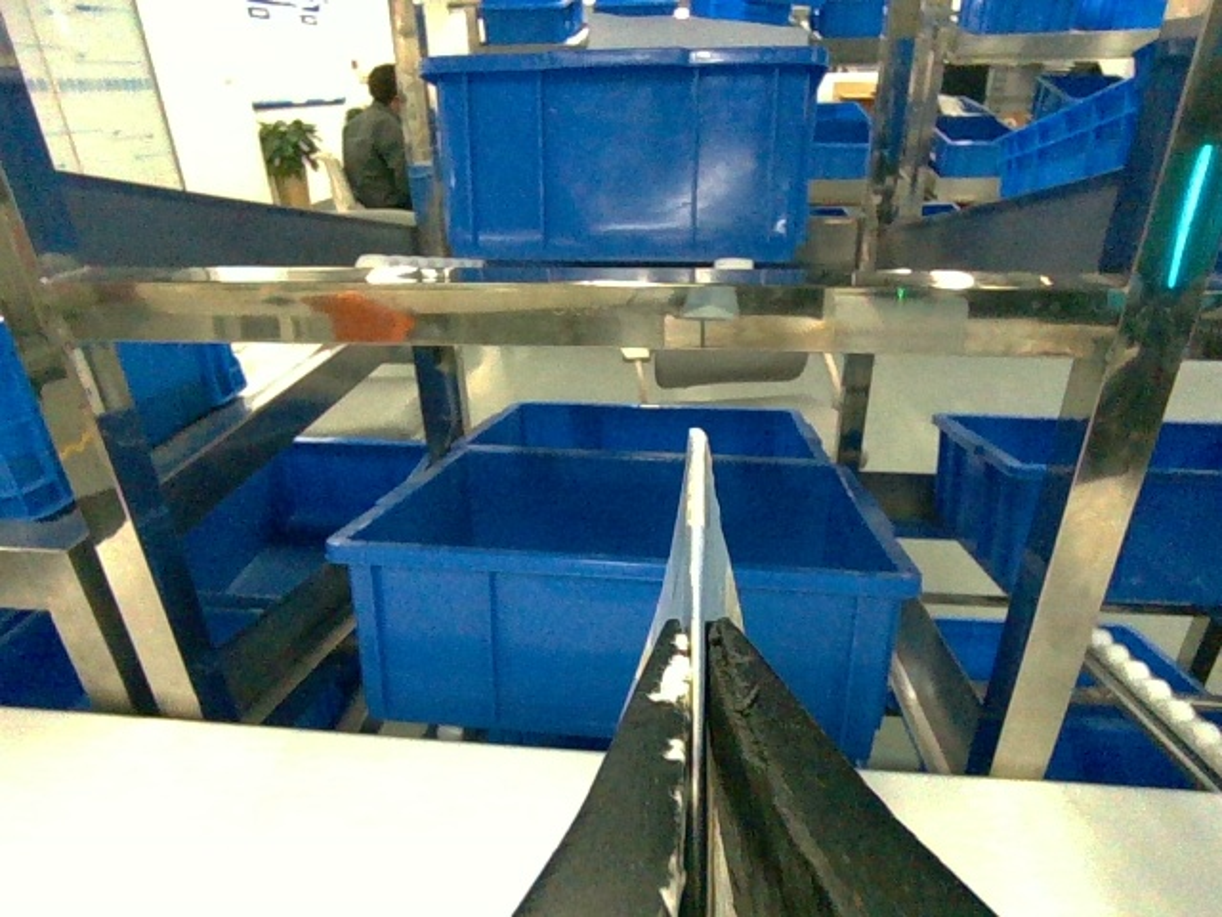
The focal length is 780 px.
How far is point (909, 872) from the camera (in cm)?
6.1
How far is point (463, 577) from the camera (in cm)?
61.4
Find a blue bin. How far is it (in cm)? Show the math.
Pixel: (659, 153)
Edges: (442, 155), (806, 155)
Span in pixels = 806 - 442 = 364 px
Actual span ≈ 31.8 cm
Distance from the camera = focal length × actual span / span in pixels = 780 × 31.8 / 364 = 68.1 cm
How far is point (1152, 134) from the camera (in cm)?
36.7
